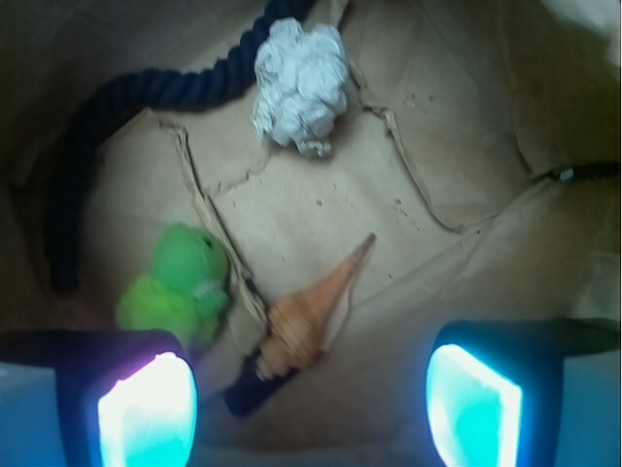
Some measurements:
**Question:** Depth reading at the surface at (456, 226)?
**Answer:** 0.153 m

**Question:** Tell me the depth offset from the surface at (328, 73) to the surface at (371, 173).
**Answer:** 0.040 m

**Question:** What is the distance between the surface at (328, 73) and the surface at (270, 272), measured point to point?
**Answer:** 0.096 m

**Question:** Quick one: depth of the surface at (300, 120)?
**Answer:** 0.132 m

**Question:** Roughly how far is the surface at (247, 266) from the surface at (300, 120) in the actual scene?
**Answer:** 0.077 m

**Question:** Estimate the camera's range to the surface at (270, 272).
**Answer:** 0.165 m

